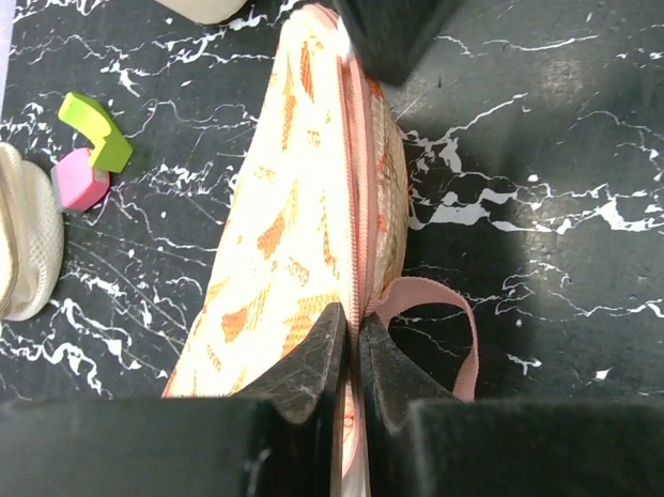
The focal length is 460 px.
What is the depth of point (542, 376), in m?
0.22
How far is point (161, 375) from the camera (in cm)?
35.4
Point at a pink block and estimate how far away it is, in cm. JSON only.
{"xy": [79, 181], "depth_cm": 38.2}
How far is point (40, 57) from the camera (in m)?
0.46
